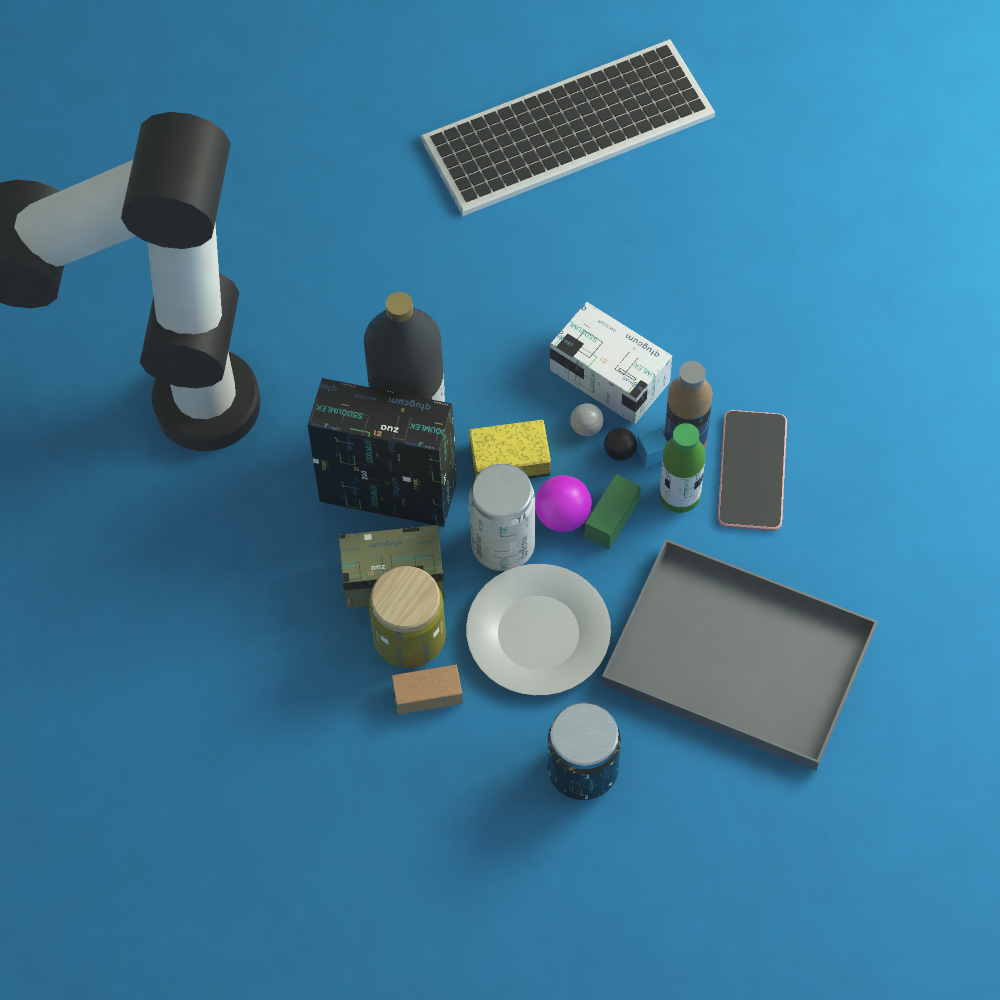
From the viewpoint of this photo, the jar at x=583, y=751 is 2.88 m away.
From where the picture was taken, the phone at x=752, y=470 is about 3.15 m away.
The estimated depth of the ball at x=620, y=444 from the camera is 3.13 m.
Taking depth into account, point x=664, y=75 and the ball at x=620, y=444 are 0.56 m apart.
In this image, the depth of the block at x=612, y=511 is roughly 3.09 m.
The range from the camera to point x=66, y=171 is 3.37 m.
